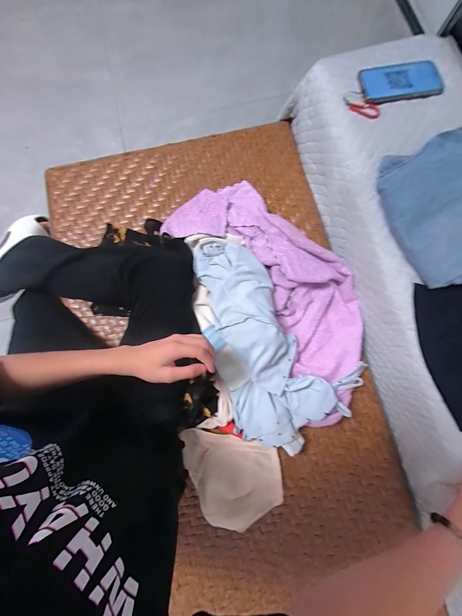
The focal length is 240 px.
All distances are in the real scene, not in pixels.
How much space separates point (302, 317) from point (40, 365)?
1.599 feet

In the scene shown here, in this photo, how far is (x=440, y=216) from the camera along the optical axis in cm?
40.1

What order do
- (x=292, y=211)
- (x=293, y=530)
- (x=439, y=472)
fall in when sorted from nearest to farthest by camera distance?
(x=439, y=472)
(x=293, y=530)
(x=292, y=211)

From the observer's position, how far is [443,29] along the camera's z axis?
4.292ft

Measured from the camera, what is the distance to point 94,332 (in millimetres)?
592

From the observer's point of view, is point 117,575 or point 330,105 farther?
point 330,105

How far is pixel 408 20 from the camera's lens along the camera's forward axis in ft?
4.886

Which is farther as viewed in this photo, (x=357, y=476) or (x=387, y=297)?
(x=357, y=476)

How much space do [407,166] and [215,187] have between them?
42.5 centimetres

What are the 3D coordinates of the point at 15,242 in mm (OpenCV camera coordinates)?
(-552, -168, 626)

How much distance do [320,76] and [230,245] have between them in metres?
0.422

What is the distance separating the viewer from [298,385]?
485 mm

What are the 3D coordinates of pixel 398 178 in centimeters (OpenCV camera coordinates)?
(28.3, -21.9, 41.3)

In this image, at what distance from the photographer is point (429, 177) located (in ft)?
1.332

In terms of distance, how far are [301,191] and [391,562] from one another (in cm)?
70.7

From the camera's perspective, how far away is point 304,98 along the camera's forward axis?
58.8 cm

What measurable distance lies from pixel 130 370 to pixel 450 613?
74.4cm

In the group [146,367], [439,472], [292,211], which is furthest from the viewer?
[292,211]

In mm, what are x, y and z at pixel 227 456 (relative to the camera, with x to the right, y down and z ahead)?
(-7, 317, 522)

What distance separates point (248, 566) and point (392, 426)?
41.9 cm

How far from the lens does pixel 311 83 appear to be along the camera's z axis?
56.2 cm

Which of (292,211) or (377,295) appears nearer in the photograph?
(377,295)

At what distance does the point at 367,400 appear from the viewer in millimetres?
553
